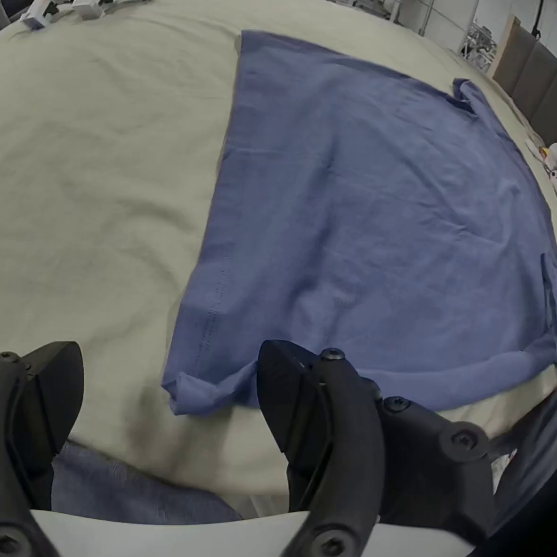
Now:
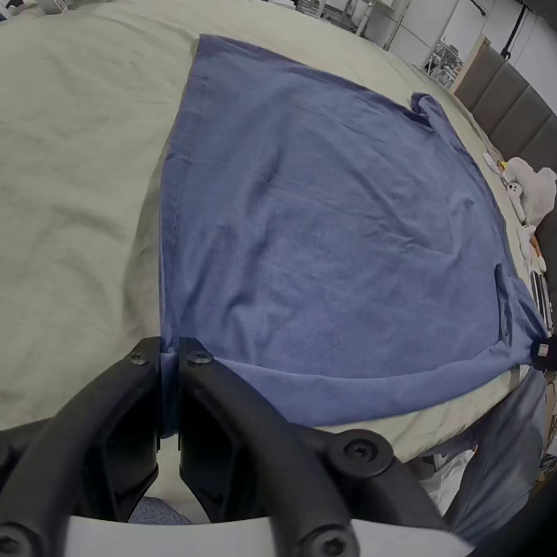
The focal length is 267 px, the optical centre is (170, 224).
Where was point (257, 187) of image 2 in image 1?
[316, 176]
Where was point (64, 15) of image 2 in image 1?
[103, 20]
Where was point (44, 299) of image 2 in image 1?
[111, 288]
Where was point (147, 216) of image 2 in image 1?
[211, 206]
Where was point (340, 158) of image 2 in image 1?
[390, 147]
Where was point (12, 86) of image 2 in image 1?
[62, 89]
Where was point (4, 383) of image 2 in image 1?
hidden
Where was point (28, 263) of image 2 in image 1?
[95, 254]
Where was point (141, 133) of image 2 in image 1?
[198, 127]
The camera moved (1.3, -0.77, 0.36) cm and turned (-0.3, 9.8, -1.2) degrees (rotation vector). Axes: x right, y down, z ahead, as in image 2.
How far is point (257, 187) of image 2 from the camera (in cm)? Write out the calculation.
Same point in image 1: (316, 176)
Lens distortion: too large to triangulate
Depth: about 20.2 cm
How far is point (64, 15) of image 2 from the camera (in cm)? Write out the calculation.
Same point in image 1: (103, 20)
Lens distortion: too large to triangulate
Depth: about 43.2 cm
